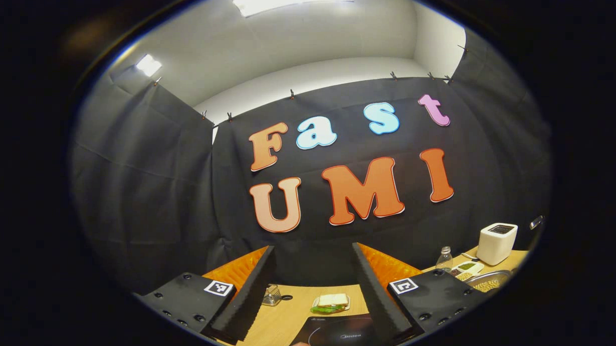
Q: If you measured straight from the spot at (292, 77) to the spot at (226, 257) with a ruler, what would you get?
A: ~2.71 meters
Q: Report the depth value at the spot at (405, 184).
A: ~0.61 meters
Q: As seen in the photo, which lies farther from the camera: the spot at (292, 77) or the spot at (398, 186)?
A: the spot at (292, 77)
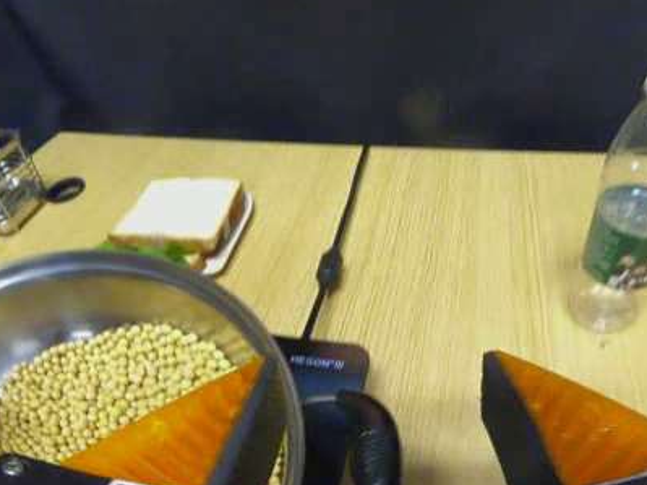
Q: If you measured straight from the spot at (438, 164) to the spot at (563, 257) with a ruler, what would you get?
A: ~0.20 meters
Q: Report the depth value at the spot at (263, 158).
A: ~0.61 meters
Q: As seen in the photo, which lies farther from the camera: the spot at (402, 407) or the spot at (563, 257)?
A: the spot at (563, 257)
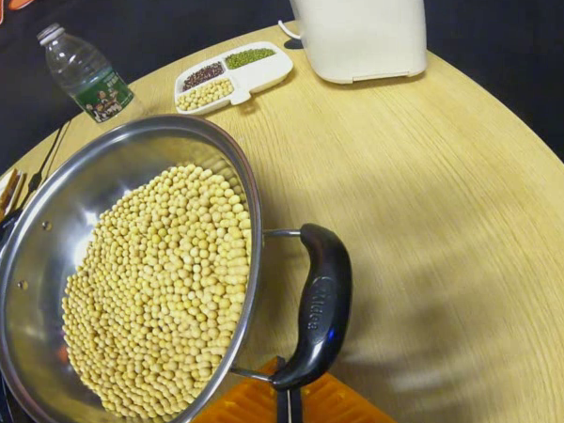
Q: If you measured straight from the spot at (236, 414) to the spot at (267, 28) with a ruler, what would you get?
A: ~0.56 meters
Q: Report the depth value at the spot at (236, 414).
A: ~0.08 meters
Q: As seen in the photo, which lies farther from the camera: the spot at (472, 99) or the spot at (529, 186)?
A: the spot at (472, 99)
